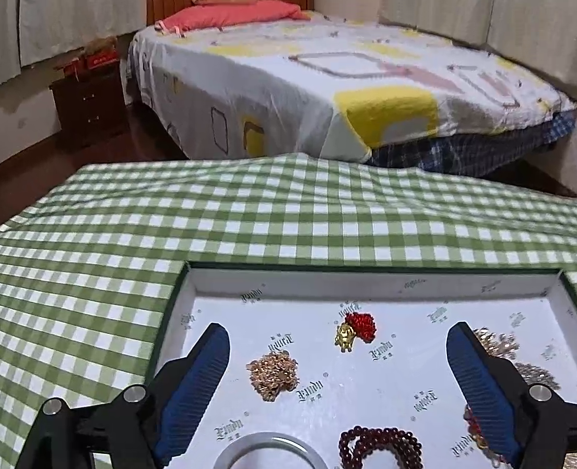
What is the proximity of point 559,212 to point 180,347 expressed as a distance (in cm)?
53.1

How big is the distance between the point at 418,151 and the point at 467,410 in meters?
0.462

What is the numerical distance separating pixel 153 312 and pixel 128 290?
0.038 meters

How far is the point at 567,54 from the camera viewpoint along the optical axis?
32.82 inches

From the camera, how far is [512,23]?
1029mm

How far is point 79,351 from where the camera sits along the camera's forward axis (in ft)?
0.687

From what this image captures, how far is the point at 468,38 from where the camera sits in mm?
1254

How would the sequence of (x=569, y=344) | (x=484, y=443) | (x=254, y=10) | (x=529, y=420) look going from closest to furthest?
(x=529, y=420) → (x=484, y=443) → (x=569, y=344) → (x=254, y=10)

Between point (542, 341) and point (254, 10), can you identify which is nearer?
point (542, 341)

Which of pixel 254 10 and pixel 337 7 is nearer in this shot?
pixel 254 10

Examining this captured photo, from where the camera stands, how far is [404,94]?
0.464 metres

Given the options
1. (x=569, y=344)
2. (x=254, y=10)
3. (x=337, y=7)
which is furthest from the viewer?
(x=337, y=7)

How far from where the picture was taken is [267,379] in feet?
0.640

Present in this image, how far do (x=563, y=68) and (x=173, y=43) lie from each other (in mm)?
1689

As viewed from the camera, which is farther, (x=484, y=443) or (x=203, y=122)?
(x=203, y=122)

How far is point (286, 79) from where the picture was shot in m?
0.487

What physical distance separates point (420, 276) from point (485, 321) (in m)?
0.072

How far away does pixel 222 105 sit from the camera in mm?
689

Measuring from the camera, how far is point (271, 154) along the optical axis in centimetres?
58.2

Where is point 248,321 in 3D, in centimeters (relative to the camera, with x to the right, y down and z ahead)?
(-3.1, 6.4, 23.3)

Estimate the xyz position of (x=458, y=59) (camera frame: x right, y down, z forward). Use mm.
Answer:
(593, -655, 932)

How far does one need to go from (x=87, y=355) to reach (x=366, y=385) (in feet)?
0.702

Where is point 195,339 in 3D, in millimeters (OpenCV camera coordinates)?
(-71, 76, 221)
